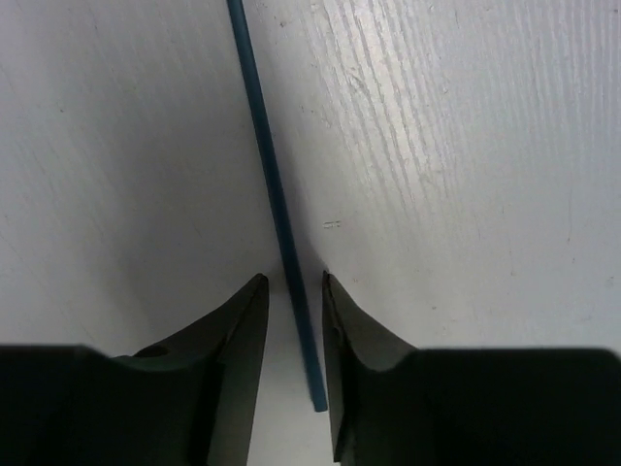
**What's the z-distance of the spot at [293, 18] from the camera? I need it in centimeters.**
11.6 centimeters

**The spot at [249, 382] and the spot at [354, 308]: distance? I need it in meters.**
0.036 meters

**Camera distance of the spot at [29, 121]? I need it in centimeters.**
12.3 centimeters

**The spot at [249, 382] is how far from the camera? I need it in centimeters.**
10.5 centimeters

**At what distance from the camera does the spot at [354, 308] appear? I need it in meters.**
0.106 meters

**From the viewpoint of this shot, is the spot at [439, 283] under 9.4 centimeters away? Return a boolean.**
false

